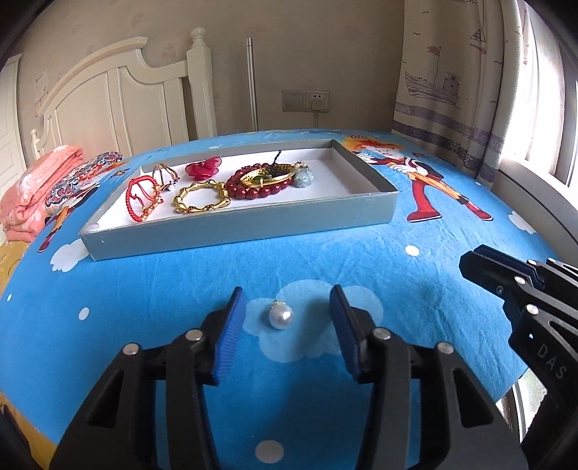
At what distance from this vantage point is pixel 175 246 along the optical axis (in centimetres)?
16.2

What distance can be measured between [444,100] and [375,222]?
51.0cm

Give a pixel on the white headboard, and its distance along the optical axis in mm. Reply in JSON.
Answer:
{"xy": [119, 101], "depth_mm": 623}

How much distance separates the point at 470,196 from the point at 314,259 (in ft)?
0.89

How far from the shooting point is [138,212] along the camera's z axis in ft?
0.71

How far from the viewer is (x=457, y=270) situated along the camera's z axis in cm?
13.8

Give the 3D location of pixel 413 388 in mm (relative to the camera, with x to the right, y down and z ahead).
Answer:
(64, 76, 80)

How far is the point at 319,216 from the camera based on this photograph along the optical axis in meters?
0.17

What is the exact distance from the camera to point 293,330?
11.4 centimetres

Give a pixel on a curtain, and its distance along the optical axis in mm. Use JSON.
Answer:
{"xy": [444, 83], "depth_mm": 358}

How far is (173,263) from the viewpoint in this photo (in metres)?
0.15

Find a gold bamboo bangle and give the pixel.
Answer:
(201, 197)

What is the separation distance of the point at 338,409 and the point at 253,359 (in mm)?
49

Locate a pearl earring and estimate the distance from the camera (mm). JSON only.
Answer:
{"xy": [280, 316], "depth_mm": 111}

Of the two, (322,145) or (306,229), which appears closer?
(306,229)

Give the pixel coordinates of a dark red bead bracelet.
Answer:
(253, 194)

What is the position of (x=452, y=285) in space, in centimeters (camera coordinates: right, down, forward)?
(12.0, 3.4, 12.8)

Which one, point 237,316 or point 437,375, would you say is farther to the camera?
point 237,316

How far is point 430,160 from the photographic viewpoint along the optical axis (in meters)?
0.36

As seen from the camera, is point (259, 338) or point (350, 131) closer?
point (259, 338)

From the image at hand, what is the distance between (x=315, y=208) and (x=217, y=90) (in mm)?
804

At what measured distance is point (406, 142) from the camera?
458 mm

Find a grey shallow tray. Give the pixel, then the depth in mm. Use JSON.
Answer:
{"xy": [231, 231], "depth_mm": 163}
